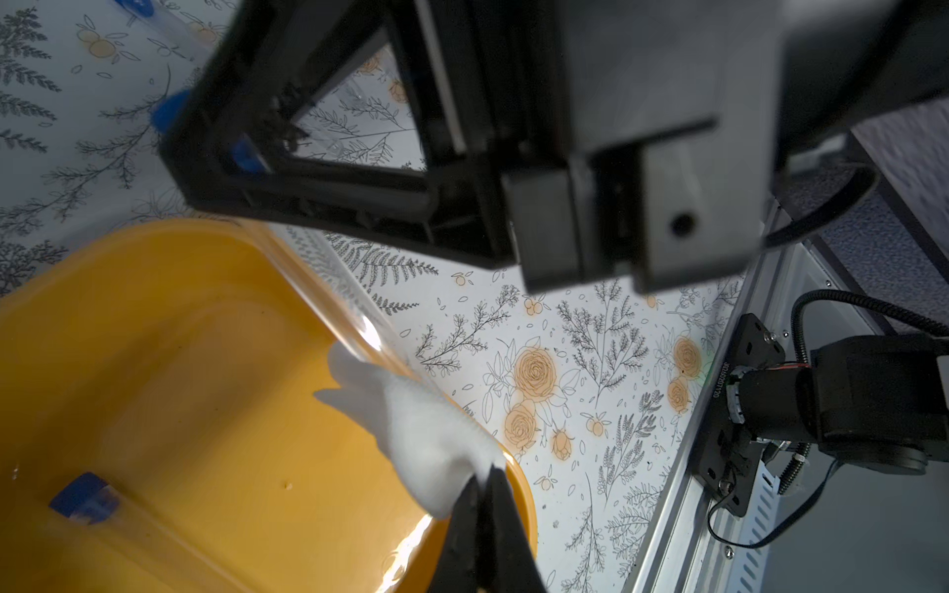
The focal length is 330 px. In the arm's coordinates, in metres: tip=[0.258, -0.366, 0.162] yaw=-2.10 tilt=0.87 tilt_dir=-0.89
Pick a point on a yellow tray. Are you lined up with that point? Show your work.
Yellow tray: pixel (163, 342)
Going straight down, the gripper lands at: (398, 445)
Offset right in the image ~ -0.132 m
Offset up in the image ~ 0.054 m
Image right, in the arm's axes = (cos(yaw), sin(yaw)) = (cos(-2.10), sin(-2.10)) = (-0.505, -0.863)
Image up, in the arm's axes = (-sin(yaw), cos(yaw)) = (0.863, -0.505)
Move = offset right * image right + offset up * image up = -0.132 * (-0.505, -0.863) + 0.054 * (0.863, -0.505) = (0.113, 0.087) m
New position = tip + move = (0.258, -0.366) + (0.113, 0.087) = (0.371, -0.279) m
Distance to move = sqrt(0.113**2 + 0.087**2) = 0.143 m
Lined up (within 0.02 m)? 0.143 >= 0.02, so no
